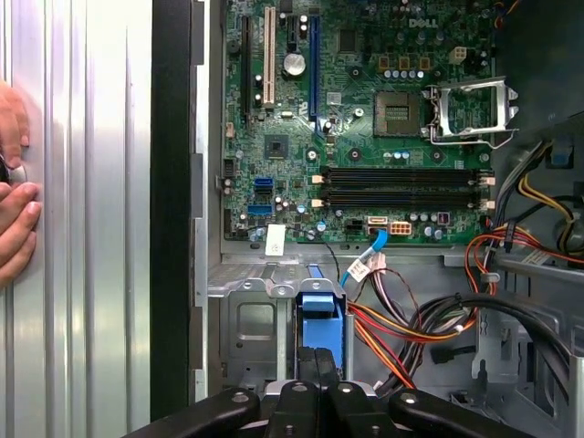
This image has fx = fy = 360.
Q: distance between the point at (x=447, y=346) and the point at (x=481, y=145) (mm)? Tell me briefly. Answer: About 192 millimetres apart.
How far from the camera would you say the point at (x=474, y=395) is (mm)? Answer in a sentence. Answer: It's 343 millimetres away.
What's the spatial distance between the point at (x=251, y=327) and the point at (x=474, y=395) (mm)? Answer in a sentence. Answer: It comes to 225 millimetres.
Tell me the distance from the camera to the point at (x=481, y=145). In mm, please. Tell me briefly. Answer: 329 millimetres from the camera.
Work out how much farther the point at (x=412, y=101) lies from the camera than the point at (x=195, y=212) does. In mm, please. Tell me briefly. Answer: About 149 millimetres further away.
